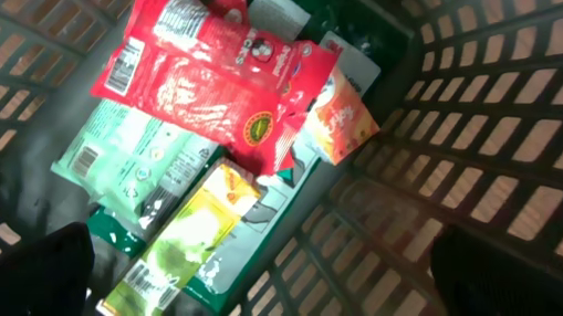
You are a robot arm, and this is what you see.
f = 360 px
Test: the orange packet at 341,126 width greater than 30 mm? (yes/no)
=> yes
how far the orange packet at 341,126 from the pale green packet at 125,148
=> 176 mm
